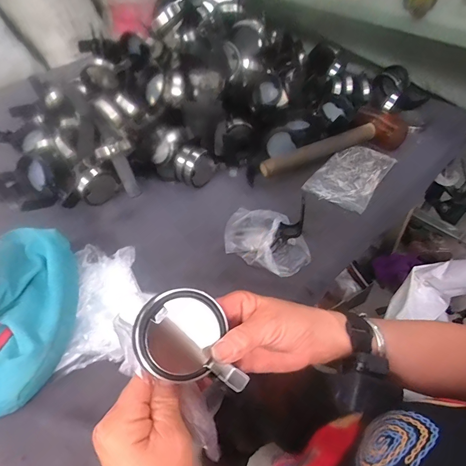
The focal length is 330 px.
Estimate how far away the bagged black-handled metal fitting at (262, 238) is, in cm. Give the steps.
Edges: (225, 225), (311, 258)
Physical size ≈ 13.6 cm
Size in pixels = √((311 - 225)² + (258 - 225)²) = 92 px
Distance = focal length · physical size / size in pixels = 330 · 13.6 / 92 = 48.8 cm
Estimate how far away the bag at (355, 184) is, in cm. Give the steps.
Edges: (367, 146), (329, 202)
Physical size ≈ 12.2 cm
Size in pixels = √((367 - 329)² + (202 - 146)²) = 68 px
Distance = focal length · physical size / size in pixels = 330 · 12.2 / 68 = 59.2 cm
